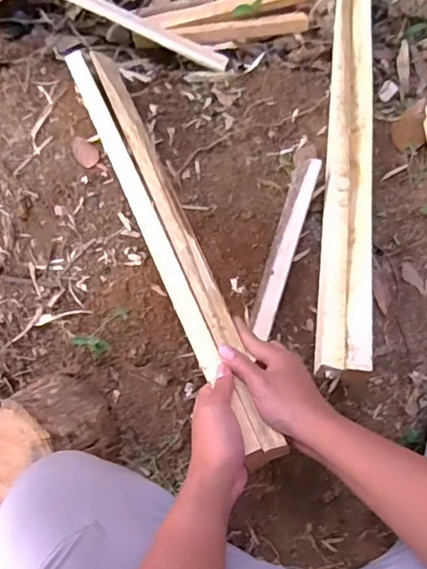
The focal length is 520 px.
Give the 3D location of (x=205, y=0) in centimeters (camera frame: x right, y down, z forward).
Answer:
(-1.3, -54.9, 114.2)

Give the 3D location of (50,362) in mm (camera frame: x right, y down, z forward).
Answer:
(-252, 126, 802)

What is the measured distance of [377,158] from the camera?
0.838 m

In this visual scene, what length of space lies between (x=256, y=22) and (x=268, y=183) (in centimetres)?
44.7

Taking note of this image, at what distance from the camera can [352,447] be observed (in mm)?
466

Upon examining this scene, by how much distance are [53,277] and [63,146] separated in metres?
0.208

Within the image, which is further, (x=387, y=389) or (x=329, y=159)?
(x=329, y=159)

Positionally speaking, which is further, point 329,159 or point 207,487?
point 329,159

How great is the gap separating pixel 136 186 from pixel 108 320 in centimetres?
19.5

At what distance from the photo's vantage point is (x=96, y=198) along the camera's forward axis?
0.834 m

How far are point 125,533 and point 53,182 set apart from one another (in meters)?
0.580

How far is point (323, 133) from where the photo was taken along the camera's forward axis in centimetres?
85.7

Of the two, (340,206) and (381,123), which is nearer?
(340,206)

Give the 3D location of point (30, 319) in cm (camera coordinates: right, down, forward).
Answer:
(-28.0, 5.8, 80.3)

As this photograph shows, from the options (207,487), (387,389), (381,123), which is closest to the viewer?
(207,487)

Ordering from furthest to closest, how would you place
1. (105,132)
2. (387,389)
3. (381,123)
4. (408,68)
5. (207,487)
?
(408,68) → (381,123) → (105,132) → (387,389) → (207,487)

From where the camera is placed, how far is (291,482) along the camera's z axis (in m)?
0.711

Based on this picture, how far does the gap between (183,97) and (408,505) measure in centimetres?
75.8

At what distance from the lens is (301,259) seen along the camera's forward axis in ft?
2.467

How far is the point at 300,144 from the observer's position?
84.7cm

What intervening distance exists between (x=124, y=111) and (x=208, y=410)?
0.512m

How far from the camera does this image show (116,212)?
2.691ft

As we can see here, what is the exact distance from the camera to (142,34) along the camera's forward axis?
105.1 cm
